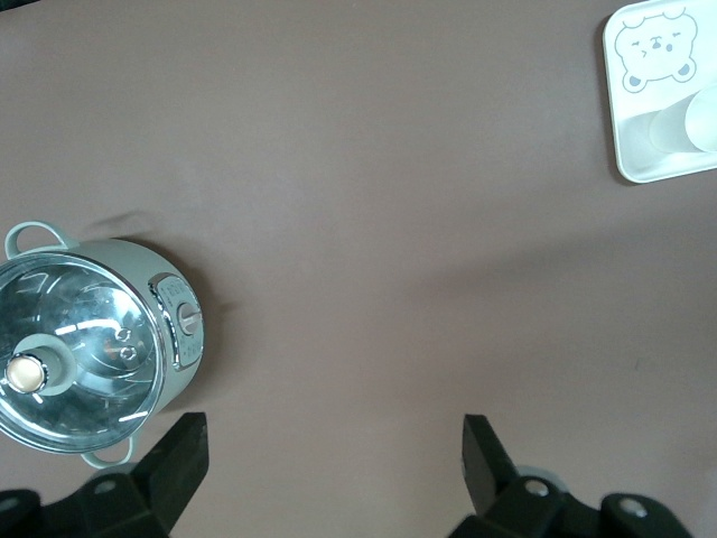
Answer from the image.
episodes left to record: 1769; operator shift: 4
Find the depth of the cup seen at x=670, y=132. Answer in centimeters. Leave out the unit.
Answer: 53.2
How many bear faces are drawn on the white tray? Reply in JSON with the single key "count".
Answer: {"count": 1}
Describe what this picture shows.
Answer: A pale green electric pot with a clear lid sits at the left of a plain greyish surface, a white tray with a bear drawing and a white cup is in the top right corner, and black gripper parts show along the bottom edge.
Kindly provide the distance between the point at x=92, y=300 and the tray seen at x=620, y=113. Answer in centimeters. Leave out the unit.
Answer: 72.2
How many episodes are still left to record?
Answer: 1769 episodes
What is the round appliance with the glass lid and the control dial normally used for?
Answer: Cooking food
